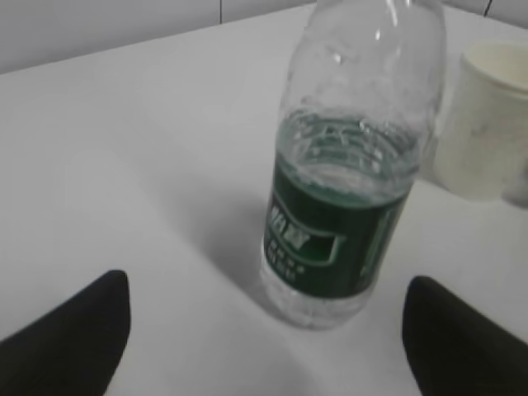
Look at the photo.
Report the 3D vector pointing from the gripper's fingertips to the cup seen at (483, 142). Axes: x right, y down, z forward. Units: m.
(0.134, -0.058, 0.134)

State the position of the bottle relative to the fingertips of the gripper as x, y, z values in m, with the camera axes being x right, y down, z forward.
(0.024, -0.031, 0.018)

